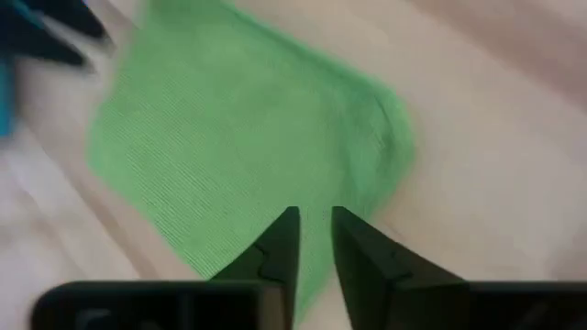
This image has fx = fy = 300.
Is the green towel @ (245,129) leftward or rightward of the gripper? Left
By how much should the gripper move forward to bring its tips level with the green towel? 93 mm
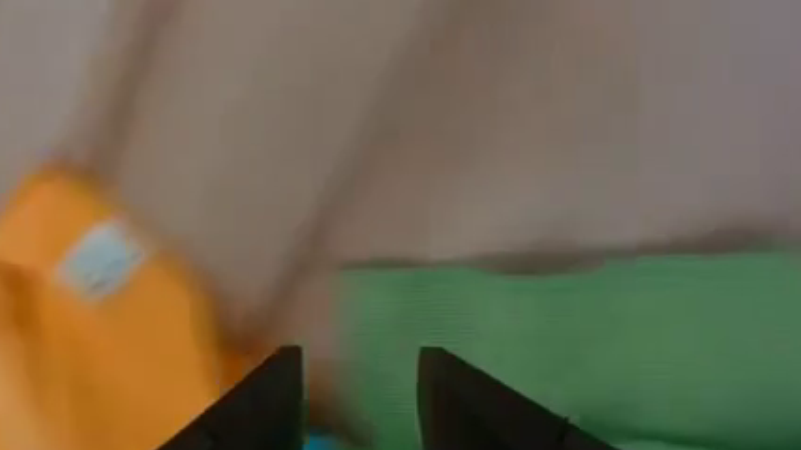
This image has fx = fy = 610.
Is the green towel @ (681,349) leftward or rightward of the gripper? Right
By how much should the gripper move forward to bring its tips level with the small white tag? 114 mm
